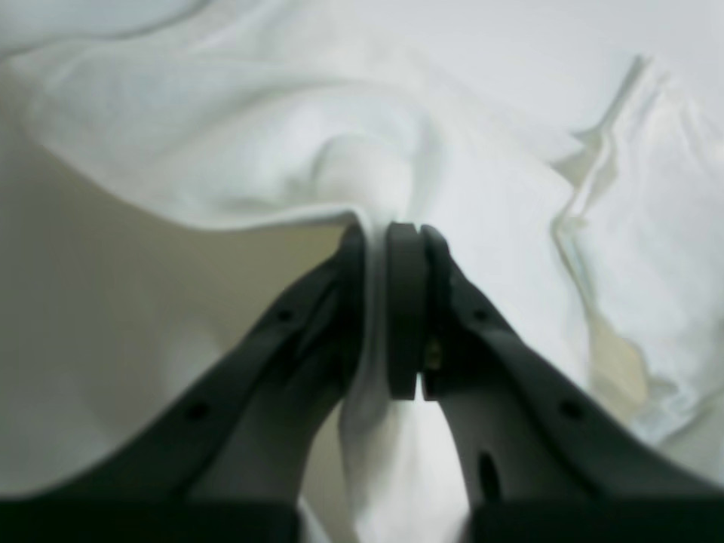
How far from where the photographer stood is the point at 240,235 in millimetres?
155

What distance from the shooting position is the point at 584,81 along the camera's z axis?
0.22 metres

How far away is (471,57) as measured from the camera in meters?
0.21

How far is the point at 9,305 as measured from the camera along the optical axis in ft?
0.49

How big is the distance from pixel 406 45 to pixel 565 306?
5.70 inches

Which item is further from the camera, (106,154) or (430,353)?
(106,154)

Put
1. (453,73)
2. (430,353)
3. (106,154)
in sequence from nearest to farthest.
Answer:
(430,353)
(106,154)
(453,73)

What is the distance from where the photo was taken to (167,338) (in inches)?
6.04

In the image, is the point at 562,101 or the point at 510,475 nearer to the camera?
the point at 510,475

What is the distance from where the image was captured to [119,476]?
0.05m

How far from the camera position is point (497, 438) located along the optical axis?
7.1 cm

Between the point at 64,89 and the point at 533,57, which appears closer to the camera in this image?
the point at 64,89

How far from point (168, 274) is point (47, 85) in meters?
0.08

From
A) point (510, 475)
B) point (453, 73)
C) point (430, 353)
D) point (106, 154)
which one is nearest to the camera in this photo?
point (510, 475)

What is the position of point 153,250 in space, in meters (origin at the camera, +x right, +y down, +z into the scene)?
(-0.078, -0.008, 0.159)

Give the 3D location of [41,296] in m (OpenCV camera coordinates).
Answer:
(-0.112, 0.009, 0.150)

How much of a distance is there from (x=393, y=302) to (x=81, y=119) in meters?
0.13

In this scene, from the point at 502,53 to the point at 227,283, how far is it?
0.18 meters

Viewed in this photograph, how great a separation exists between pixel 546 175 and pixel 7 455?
0.763 feet

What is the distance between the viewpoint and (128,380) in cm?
14.9

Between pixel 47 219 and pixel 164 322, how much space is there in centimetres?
5.7

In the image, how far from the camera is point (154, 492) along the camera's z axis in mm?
50

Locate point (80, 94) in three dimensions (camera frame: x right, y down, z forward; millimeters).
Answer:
(-99, -63, 152)
